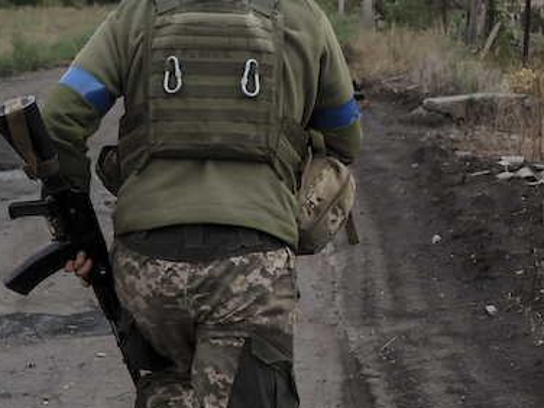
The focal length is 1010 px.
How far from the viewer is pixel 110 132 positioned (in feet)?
40.4

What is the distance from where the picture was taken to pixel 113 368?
471 cm

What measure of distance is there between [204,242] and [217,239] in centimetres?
3

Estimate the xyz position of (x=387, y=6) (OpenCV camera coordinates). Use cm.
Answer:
(308, -545, 2877)

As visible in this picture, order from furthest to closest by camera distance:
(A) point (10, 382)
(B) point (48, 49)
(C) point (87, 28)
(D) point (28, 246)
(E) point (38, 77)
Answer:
(C) point (87, 28) → (B) point (48, 49) → (E) point (38, 77) → (D) point (28, 246) → (A) point (10, 382)

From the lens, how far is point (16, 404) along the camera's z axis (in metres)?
4.21

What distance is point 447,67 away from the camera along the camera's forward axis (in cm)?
1510

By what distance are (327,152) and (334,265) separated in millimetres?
4049

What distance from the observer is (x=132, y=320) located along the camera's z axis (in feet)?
8.98

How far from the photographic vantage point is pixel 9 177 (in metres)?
9.78

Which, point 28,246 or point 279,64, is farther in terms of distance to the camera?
point 28,246

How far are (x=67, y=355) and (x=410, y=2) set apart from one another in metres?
22.0

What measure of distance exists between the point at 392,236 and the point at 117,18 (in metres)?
5.01

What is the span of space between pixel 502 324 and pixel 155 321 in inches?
118

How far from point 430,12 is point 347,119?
21.6 metres

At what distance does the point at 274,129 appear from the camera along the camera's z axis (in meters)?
2.64

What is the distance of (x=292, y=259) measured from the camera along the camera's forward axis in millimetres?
2762

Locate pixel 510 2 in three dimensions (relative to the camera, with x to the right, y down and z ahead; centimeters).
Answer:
(392, -342, 1802)

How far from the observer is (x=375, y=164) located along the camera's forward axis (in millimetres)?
10154

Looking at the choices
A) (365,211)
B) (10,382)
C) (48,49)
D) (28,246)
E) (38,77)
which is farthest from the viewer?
(48,49)

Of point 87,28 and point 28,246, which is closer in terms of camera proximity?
point 28,246

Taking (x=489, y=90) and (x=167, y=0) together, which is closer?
(x=167, y=0)

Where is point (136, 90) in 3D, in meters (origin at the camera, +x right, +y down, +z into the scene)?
(-0.36, -0.30, 2.66)
